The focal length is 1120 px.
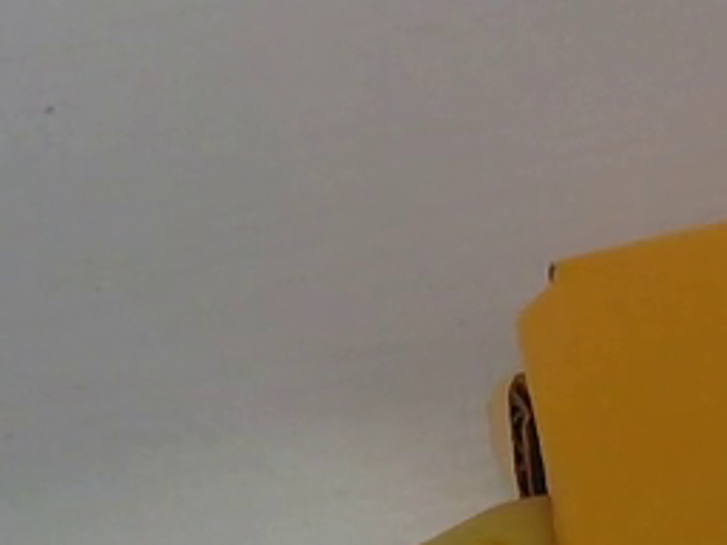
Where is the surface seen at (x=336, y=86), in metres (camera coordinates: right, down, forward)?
(-0.005, -0.034, 0.204)

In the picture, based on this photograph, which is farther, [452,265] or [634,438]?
[452,265]

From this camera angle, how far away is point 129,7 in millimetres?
208

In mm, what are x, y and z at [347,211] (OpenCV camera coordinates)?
(-2, -11, 202)

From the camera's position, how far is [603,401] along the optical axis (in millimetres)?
81

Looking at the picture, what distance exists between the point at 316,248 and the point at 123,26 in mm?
54

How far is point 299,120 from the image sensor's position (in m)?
0.204

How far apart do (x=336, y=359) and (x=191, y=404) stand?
0.026 m

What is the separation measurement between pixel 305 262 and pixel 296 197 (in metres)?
0.012

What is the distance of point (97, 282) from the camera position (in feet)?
0.669

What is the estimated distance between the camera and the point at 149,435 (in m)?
0.201

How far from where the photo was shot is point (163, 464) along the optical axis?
7.87 inches

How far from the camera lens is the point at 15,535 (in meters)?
0.201

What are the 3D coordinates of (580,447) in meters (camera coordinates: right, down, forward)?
(0.016, 0.012, 0.080)

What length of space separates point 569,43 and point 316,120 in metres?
0.049

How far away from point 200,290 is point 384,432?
41 millimetres

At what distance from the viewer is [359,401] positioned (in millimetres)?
198

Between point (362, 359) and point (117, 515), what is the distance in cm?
4.8

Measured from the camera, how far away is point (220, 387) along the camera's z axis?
20.0cm
